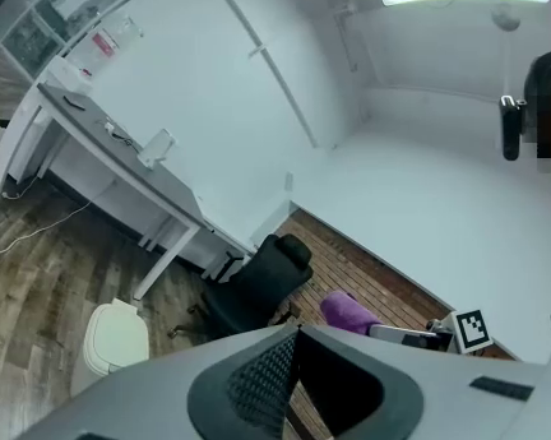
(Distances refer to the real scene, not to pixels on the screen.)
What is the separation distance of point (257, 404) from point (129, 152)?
1.387 m

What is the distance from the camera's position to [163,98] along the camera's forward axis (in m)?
1.345

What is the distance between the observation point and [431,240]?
1.157m

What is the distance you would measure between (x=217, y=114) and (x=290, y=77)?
33.01 inches

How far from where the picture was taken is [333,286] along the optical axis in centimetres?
153.4

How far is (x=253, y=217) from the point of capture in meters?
2.227

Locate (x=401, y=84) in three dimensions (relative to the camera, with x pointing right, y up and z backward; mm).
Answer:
(1382, 1579, -1698)

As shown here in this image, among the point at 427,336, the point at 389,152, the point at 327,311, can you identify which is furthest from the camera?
the point at 389,152

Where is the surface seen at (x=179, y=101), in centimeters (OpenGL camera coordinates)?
(-80.7, 97.9, -141.2)

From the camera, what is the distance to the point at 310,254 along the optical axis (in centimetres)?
156.5

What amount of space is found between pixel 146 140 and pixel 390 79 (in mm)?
2601

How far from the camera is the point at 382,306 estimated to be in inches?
48.34

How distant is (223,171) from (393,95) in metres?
2.152

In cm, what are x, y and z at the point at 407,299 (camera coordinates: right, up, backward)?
(95.5, -57.5, -115.3)

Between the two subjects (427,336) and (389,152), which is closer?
(427,336)

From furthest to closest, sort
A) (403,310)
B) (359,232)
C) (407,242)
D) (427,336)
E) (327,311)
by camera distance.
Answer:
(359,232)
(407,242)
(403,310)
(327,311)
(427,336)

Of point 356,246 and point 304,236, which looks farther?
point 304,236

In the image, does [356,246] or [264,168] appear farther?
[264,168]

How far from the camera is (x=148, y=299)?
1.259m

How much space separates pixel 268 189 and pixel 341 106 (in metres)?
1.396

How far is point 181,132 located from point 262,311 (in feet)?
5.396

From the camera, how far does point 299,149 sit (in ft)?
7.134

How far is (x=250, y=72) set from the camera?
1568 millimetres
